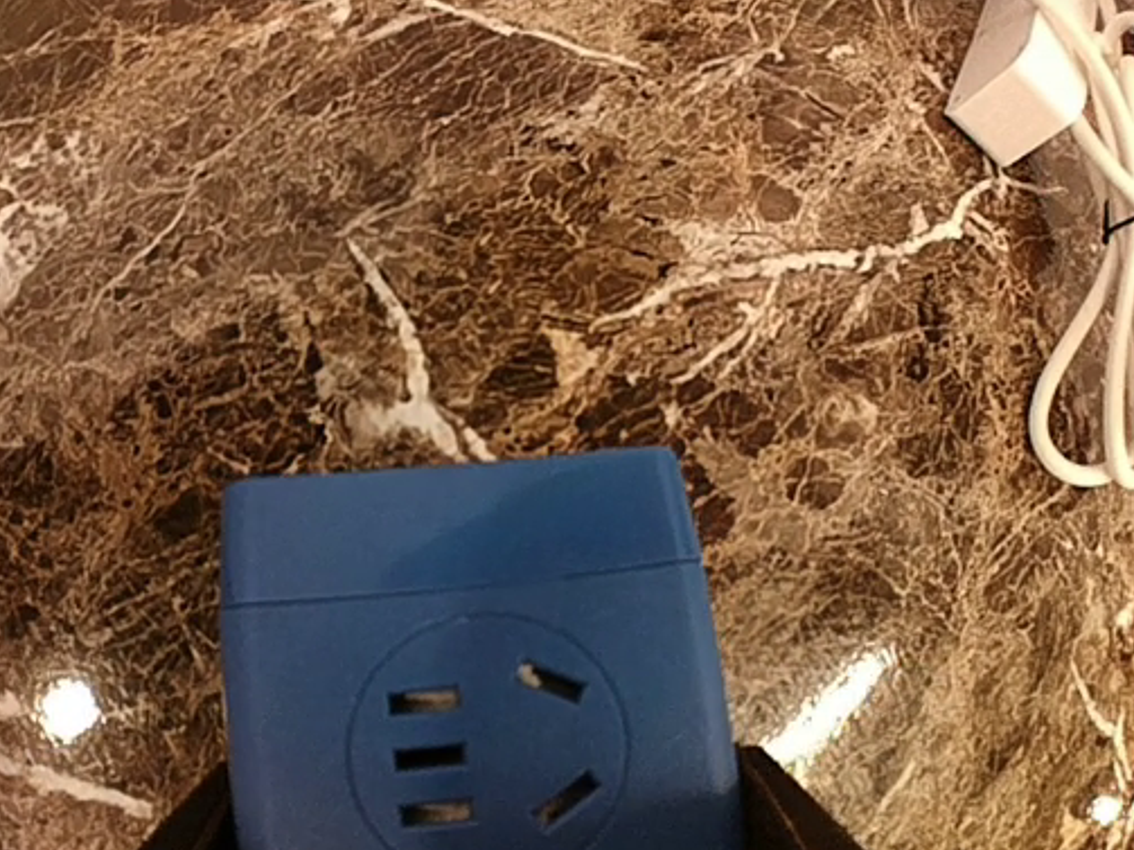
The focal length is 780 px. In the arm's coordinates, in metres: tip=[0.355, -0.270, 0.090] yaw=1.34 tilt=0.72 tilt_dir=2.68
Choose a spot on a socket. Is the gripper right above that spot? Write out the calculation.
Socket: at (474, 693)
Spot straight below the gripper: (486, 800)
Offset right in the image: about -0.005 m
Offset up in the image: about 0.017 m
Image right, in the arm's axes = (cos(yaw), sin(yaw)) = (cos(1.34), sin(1.34)) = (0.229, 0.973)
Image up, in the arm's axes = (-sin(yaw), cos(yaw)) = (-0.973, 0.229)
Move = offset right * image right + offset up * image up = -0.005 * (0.229, 0.973) + 0.017 * (-0.973, 0.229) = (-0.018, -0.001) m
Target = tip + move = (0.355, -0.270) + (-0.018, -0.001) = (0.337, -0.271) m
Distance to move = sqrt((-0.018)^2 + (-0.001)^2) = 0.018 m
Lined up (within 0.02 m)? 0.018 < 0.02, so yes
